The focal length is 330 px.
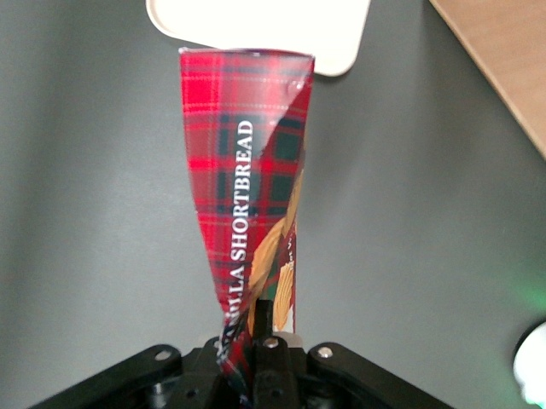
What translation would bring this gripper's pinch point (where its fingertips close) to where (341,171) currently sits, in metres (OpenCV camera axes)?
(0.107, -0.106, 0.314)

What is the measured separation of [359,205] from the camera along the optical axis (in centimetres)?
49.3

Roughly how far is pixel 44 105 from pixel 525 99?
62.1 centimetres

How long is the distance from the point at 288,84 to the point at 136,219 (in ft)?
1.383

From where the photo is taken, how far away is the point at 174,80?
0.423m

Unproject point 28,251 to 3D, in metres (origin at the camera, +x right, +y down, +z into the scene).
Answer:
(-0.340, 0.059, 0.453)

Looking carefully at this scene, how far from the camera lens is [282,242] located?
12.4 cm

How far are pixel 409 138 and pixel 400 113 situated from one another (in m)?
0.038

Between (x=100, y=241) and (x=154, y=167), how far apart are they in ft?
0.433

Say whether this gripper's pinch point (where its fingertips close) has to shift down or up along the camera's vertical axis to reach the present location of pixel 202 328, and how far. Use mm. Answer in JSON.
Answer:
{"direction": "down", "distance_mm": 133}

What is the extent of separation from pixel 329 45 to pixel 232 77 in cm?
39.1

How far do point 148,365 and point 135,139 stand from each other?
38.8 centimetres

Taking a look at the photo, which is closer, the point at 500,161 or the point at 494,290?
the point at 500,161

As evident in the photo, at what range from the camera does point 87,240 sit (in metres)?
0.458

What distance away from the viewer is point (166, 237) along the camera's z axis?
47.0 centimetres

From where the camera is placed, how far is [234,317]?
0.101 metres

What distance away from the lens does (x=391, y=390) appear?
9.0 cm

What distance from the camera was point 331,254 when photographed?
50.7 cm

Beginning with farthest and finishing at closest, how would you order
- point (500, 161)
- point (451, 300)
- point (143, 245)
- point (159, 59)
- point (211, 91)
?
point (451, 300)
point (500, 161)
point (143, 245)
point (159, 59)
point (211, 91)

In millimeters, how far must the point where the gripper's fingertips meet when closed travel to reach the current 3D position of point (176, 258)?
343

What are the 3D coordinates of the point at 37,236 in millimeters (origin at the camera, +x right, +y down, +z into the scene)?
(-325, 38, 449)

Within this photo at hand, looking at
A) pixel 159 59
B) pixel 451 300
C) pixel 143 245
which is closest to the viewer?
pixel 159 59

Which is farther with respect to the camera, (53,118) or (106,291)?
(106,291)

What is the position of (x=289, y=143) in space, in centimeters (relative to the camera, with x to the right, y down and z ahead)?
(0.4, -1.8, 9.4)

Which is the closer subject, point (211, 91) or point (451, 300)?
point (211, 91)

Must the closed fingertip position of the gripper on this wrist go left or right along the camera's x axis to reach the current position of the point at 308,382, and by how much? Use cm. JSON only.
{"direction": "right", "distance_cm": 2.3}

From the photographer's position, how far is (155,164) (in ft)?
1.459
